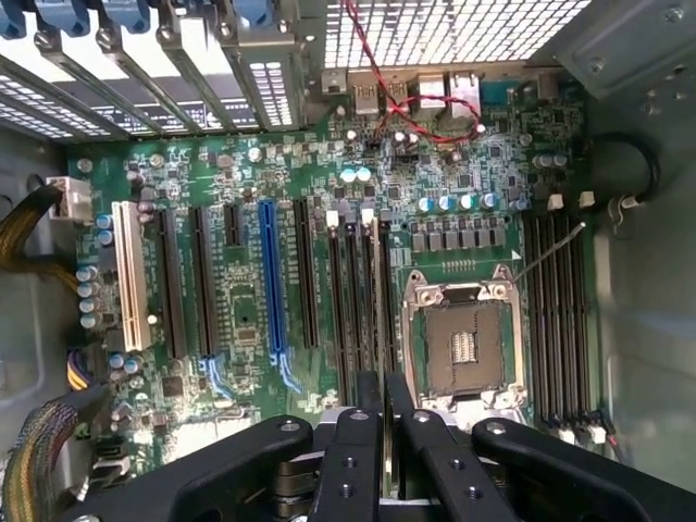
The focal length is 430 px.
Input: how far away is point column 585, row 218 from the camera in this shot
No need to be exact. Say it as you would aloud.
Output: Twenty-seven centimetres.
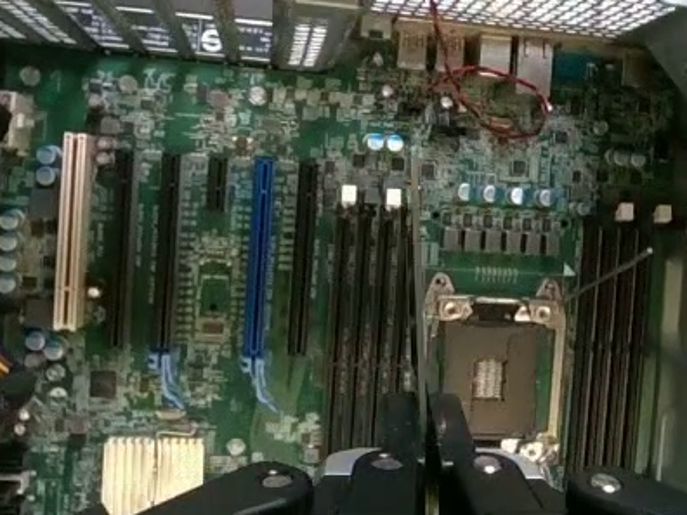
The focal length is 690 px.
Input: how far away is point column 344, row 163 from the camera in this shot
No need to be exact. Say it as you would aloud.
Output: Thirty-three centimetres.
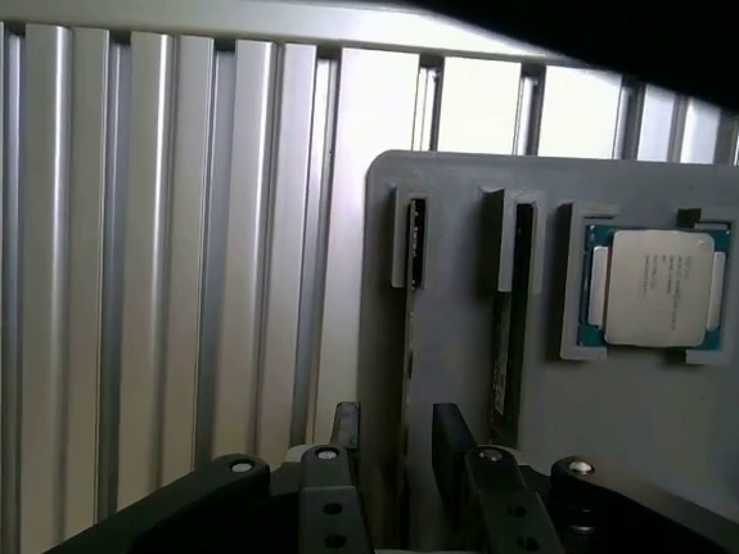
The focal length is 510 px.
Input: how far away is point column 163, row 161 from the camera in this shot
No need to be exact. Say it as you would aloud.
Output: Twenty centimetres.
